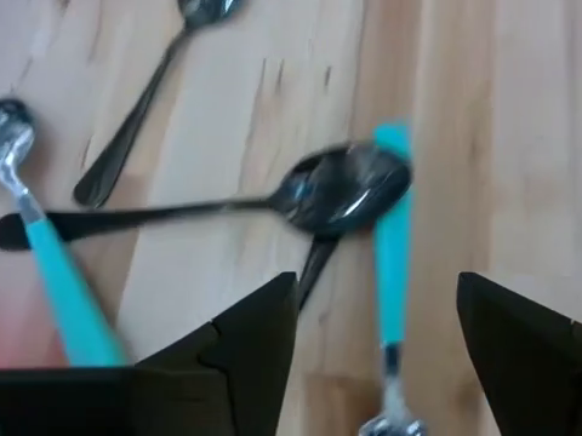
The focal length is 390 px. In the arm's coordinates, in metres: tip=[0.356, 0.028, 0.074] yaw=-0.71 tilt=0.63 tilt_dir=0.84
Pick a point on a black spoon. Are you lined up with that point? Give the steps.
Black spoon: pixel (329, 191)
Going straight down, the gripper lands at: (362, 308)
Error right in the picture: about -0.016 m
Error up in the picture: about 0.052 m
Picture right, in the arm's axes = (cos(yaw), sin(yaw)) = (cos(-0.71), sin(-0.71)) = (0.758, -0.652)
Picture up, in the arm's axes = (-sin(yaw), cos(yaw)) = (0.652, 0.758)
Move = error right * picture right + error up * picture up = -0.016 * (0.758, -0.652) + 0.052 * (0.652, 0.758) = (0.022, 0.050) m
Goal = tip + move = (0.356, 0.028) + (0.022, 0.050) = (0.378, 0.078) m
Distance to move = sqrt(0.022^2 + 0.050^2) = 0.055 m
Lined up (within 0.02 m)? 0.055 >= 0.02, so no
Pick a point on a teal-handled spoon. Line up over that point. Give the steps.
Teal-handled spoon: pixel (389, 260)
Going straight down, the gripper lands at: (362, 308)
Error right in the picture: about 0.012 m
Error up in the picture: about 0.022 m
Picture right, in the arm's axes = (cos(yaw), sin(yaw)) = (cos(-0.71), sin(-0.71)) = (0.758, -0.652)
Picture up, in the arm's axes = (-sin(yaw), cos(yaw)) = (0.652, 0.758)
Move = error right * picture right + error up * picture up = 0.012 * (0.758, -0.652) + 0.022 * (0.652, 0.758) = (0.023, 0.009) m
Goal = tip + move = (0.356, 0.028) + (0.023, 0.009) = (0.379, 0.037) m
Distance to move = sqrt(0.023^2 + 0.009^2) = 0.025 m
Lined up before moving (within 0.02 m)? 0.025 >= 0.02, so no
